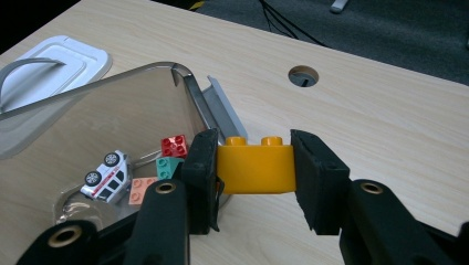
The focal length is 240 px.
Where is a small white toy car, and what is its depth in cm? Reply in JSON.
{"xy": [104, 175], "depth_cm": 27.3}
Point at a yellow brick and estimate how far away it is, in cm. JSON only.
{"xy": [254, 165], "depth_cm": 9.3}
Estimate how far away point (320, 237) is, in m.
0.267
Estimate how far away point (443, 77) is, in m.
1.243
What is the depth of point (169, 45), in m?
0.457
